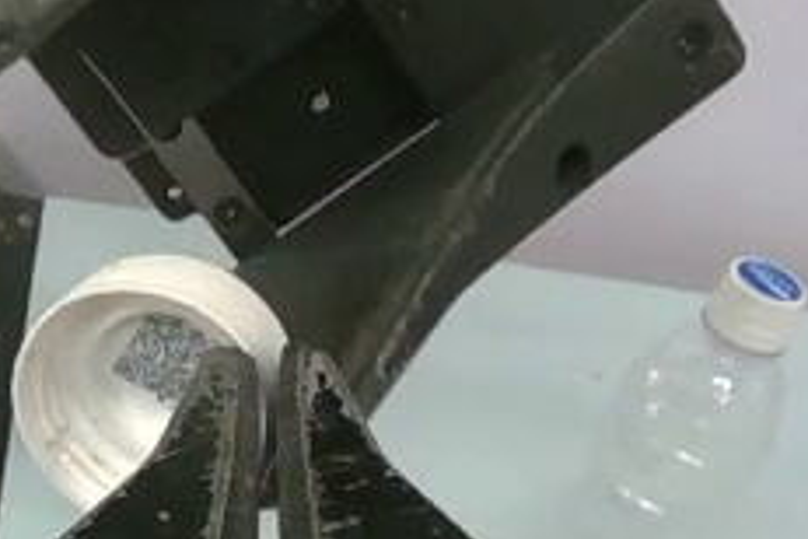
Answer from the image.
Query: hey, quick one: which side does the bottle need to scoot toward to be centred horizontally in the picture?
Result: left
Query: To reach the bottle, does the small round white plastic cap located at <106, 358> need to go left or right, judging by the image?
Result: right
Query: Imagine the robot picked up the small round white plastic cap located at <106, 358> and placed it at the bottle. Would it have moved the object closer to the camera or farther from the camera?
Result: farther
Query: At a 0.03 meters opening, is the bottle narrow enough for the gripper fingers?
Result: no
